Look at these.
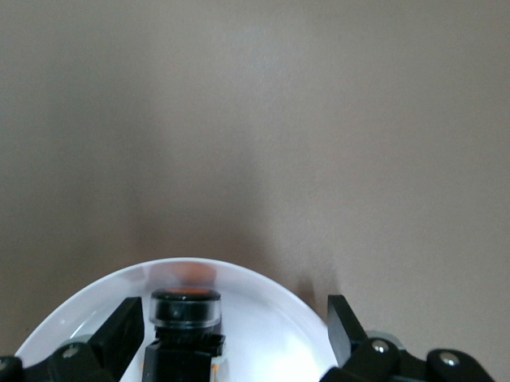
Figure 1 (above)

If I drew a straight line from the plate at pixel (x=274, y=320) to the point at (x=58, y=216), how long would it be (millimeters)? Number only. 138
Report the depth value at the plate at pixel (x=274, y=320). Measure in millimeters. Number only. 163
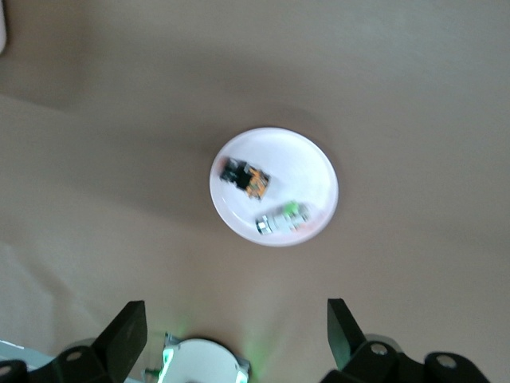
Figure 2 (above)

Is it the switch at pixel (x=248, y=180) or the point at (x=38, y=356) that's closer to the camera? switch at pixel (x=248, y=180)
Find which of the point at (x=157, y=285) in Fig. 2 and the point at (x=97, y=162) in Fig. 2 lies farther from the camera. point at (x=157, y=285) in Fig. 2
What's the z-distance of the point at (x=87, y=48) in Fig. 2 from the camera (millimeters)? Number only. 419
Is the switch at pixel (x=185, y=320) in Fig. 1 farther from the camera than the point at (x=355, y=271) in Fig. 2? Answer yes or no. No.
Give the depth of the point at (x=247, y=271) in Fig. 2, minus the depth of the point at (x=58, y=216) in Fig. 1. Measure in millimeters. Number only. 352
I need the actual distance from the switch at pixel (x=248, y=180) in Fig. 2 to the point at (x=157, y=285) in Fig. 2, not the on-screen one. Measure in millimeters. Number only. 307
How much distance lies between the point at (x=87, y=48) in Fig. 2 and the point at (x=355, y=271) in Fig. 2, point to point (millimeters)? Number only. 516
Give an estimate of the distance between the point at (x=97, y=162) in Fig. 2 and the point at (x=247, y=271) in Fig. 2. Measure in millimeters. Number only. 305
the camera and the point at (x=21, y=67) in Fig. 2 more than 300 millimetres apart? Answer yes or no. Yes.
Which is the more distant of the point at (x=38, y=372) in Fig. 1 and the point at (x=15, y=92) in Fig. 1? point at (x=15, y=92) in Fig. 1
